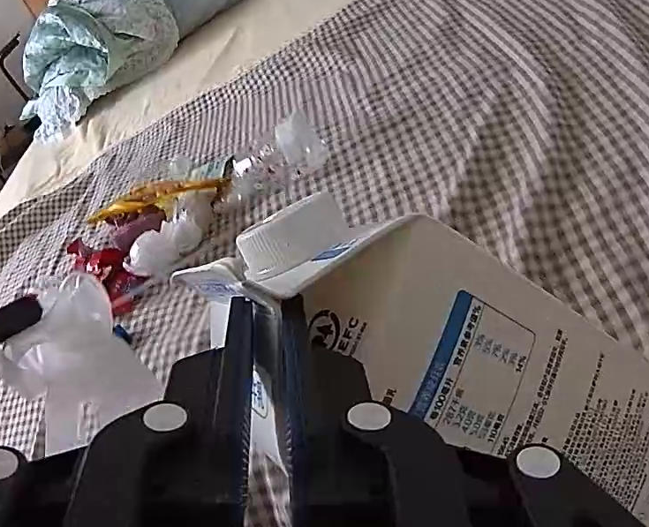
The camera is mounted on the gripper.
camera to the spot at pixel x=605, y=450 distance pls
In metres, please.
0.16 metres
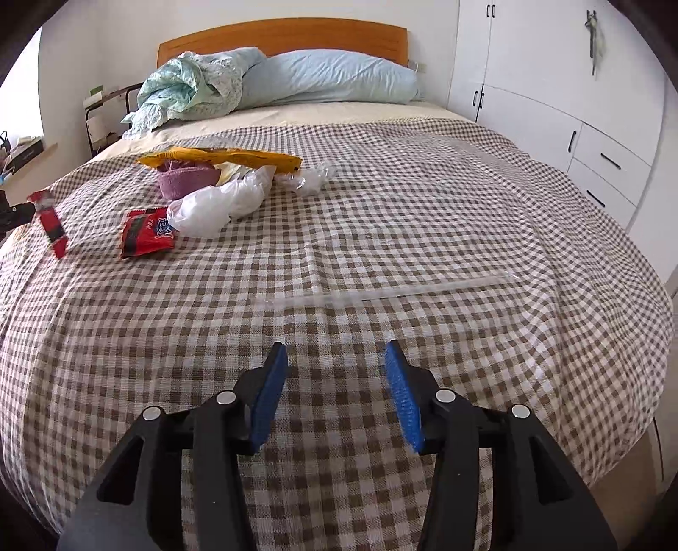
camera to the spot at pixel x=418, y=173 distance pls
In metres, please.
0.37 metres
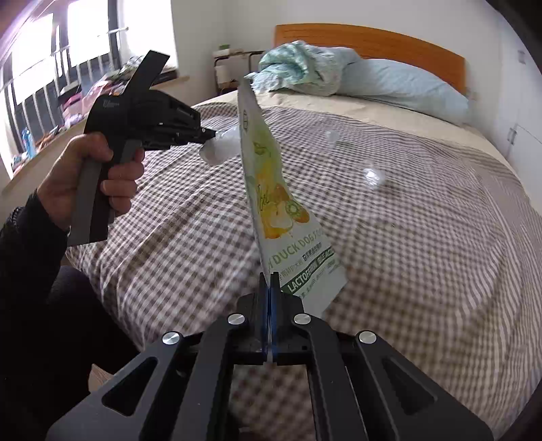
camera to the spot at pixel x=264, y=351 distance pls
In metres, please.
0.07 metres
